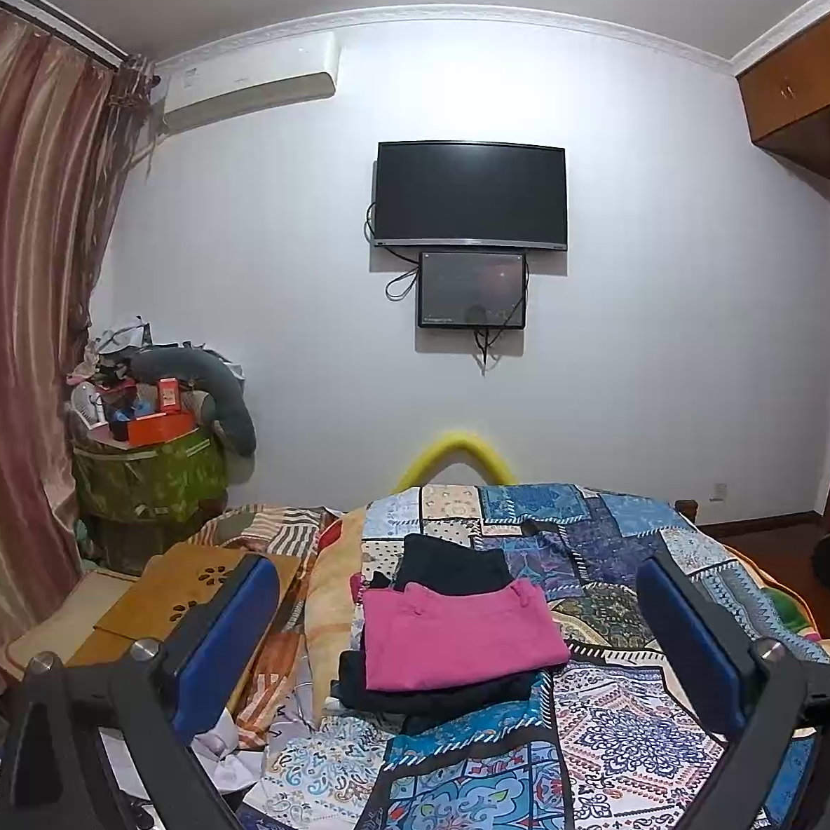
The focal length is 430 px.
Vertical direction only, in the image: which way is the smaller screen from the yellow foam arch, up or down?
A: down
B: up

B

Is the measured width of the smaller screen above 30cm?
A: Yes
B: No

A

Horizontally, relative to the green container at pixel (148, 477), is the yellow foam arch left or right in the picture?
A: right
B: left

A

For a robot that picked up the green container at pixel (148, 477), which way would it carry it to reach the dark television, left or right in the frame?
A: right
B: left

A

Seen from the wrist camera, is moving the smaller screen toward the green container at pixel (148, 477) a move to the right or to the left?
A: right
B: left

B

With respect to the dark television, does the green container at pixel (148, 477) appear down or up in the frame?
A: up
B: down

B

